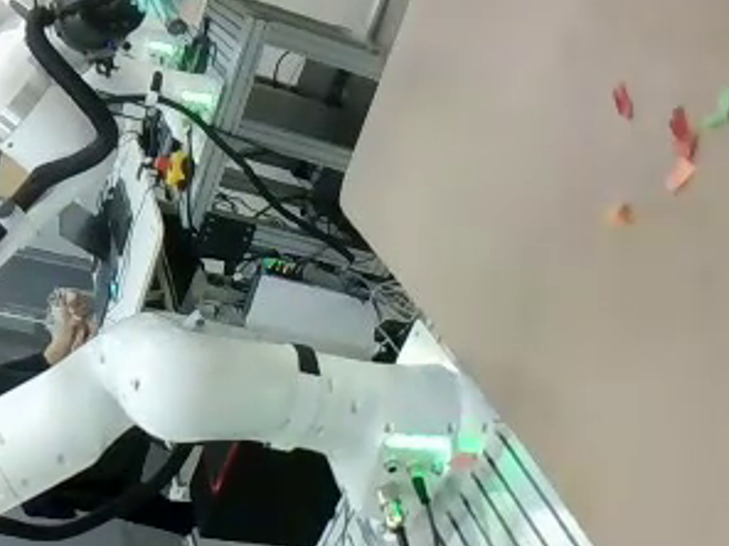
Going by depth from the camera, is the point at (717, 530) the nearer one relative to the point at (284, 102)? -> yep
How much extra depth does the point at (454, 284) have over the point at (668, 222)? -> approximately 23.4 cm
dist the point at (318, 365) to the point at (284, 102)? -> approximately 166.4 cm
